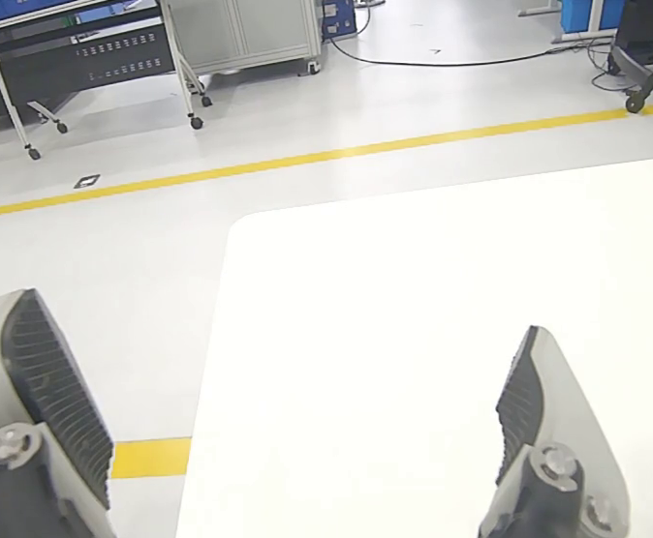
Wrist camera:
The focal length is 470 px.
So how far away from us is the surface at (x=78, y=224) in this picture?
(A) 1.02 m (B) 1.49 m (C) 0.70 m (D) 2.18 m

(D) 2.18 m

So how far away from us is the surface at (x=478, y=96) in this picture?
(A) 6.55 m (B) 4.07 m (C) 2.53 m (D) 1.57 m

(C) 2.53 m

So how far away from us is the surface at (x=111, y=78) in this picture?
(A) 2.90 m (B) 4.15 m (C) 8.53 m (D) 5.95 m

(A) 2.90 m

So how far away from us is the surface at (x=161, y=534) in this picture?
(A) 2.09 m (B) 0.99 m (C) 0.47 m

(B) 0.99 m

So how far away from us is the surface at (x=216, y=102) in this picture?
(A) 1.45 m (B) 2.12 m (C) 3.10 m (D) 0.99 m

(C) 3.10 m

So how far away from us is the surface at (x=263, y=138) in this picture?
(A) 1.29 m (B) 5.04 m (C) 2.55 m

(C) 2.55 m

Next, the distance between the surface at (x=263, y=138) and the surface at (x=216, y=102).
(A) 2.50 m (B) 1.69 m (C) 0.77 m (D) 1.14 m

(C) 0.77 m

